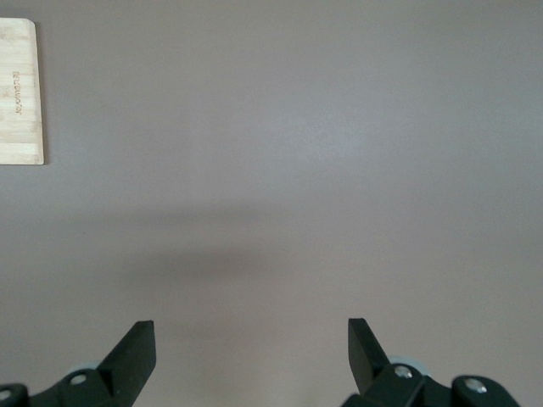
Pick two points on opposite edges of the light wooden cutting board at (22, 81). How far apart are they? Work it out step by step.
Physical size ≈ 23.9 cm
Edge pixels: (22, 19), (22, 164)
Size in pixels = 164 - 19 = 145 px
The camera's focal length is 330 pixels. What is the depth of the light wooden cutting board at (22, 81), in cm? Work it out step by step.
Distance = focal length · physical size / size in pixels = 330 · 23.9 / 145 = 54.4 cm
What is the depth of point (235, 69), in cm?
56.5
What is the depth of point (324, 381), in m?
0.630
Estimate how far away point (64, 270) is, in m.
0.599
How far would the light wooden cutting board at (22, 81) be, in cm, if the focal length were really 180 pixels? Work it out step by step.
Distance = focal length · physical size / size in pixels = 180 · 23.9 / 145 = 29.7 cm
